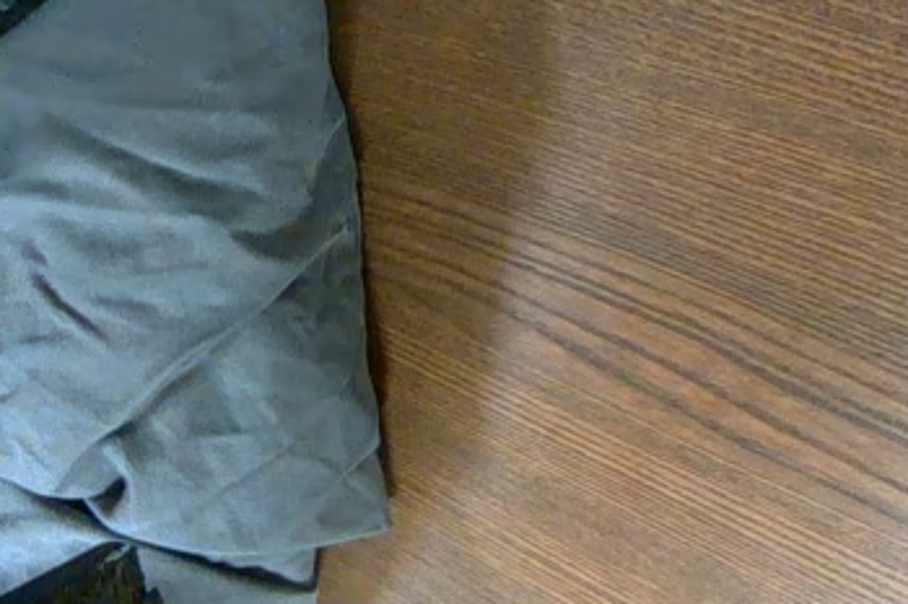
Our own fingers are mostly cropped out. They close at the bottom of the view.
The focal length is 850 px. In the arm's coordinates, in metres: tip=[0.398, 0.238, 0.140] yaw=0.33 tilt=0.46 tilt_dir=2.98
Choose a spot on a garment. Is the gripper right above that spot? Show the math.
Garment: at (71, 364)
Where the gripper would land: (760, 303)
Offset right in the image ≈ -0.184 m
Offset up in the image ≈ -0.023 m
Image right, in the arm's axes = (cos(yaw), sin(yaw)) = (cos(0.33), sin(0.33)) = (0.946, 0.324)
Image up, in the arm's axes = (-sin(yaw), cos(yaw)) = (-0.324, 0.946)
Move = offset right × image right + offset up × image up = -0.184 × (0.946, 0.324) + (-0.023) × (-0.324, 0.946) = (-0.167, -0.081) m
New position = tip + move = (0.398, 0.238) + (-0.167, -0.081) = (0.231, 0.157) m
Distance to move = √((-0.167)² + (-0.081)²) = 0.186 m
Lined up (within 0.02 m)? 0.186 ≥ 0.02, so no
